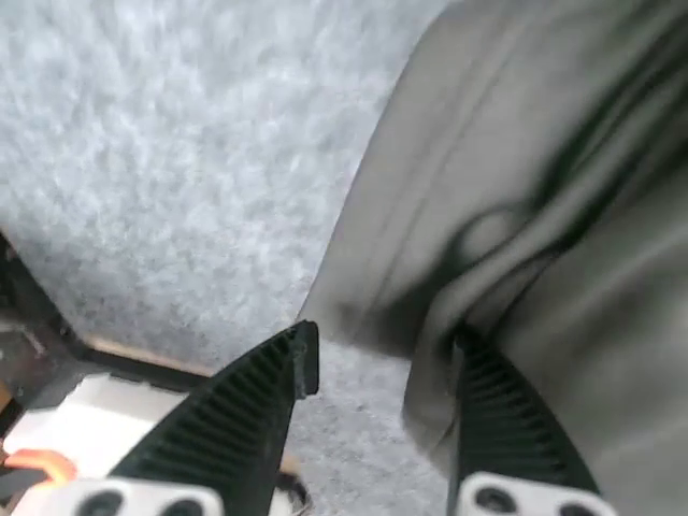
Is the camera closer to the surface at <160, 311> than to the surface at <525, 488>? Nope.
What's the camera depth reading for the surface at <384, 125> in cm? Roughly 11.3 centimetres.
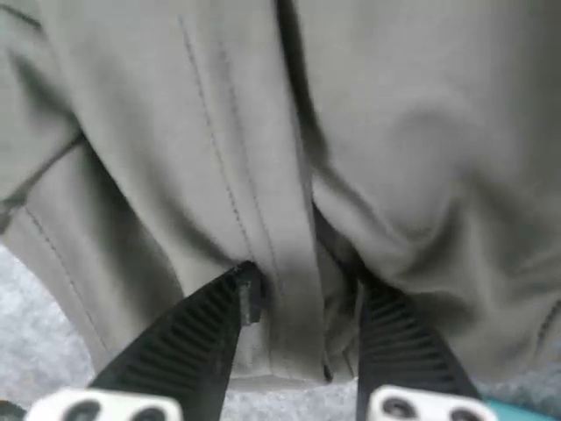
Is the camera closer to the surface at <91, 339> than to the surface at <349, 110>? Nope.
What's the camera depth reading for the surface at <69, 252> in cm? Roughly 11.5 centimetres.
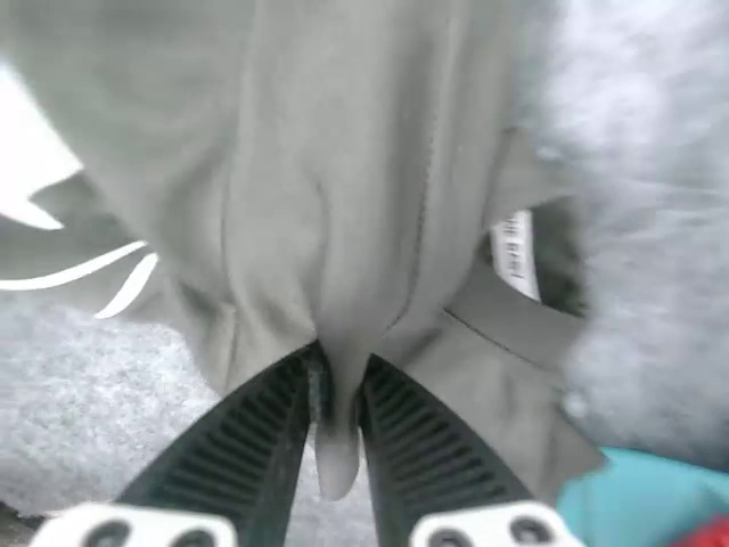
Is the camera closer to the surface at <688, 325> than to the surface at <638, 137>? Nope.
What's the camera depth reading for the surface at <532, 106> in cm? Roughly 13.7 centimetres.
